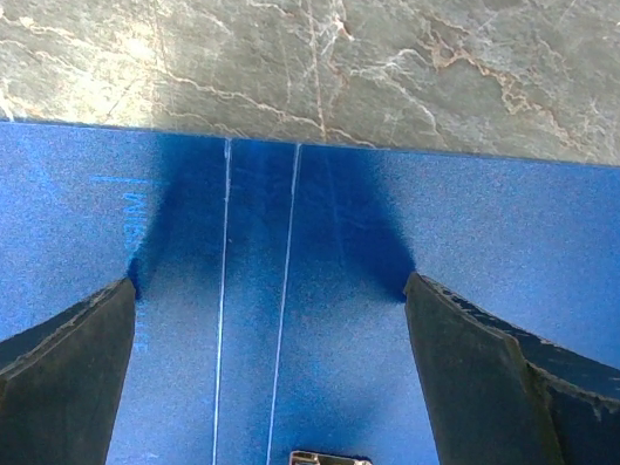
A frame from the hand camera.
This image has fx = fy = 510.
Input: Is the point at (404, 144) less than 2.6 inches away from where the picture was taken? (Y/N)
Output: N
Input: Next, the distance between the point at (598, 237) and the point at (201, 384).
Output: 4.8 inches
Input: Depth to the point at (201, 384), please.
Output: 6.1 inches
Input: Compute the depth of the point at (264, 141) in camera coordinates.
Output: 5.1 inches
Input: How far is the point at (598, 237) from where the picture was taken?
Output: 5.6 inches
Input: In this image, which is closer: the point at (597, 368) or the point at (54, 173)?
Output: The point at (597, 368)
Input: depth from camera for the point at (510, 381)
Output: 3.4 inches
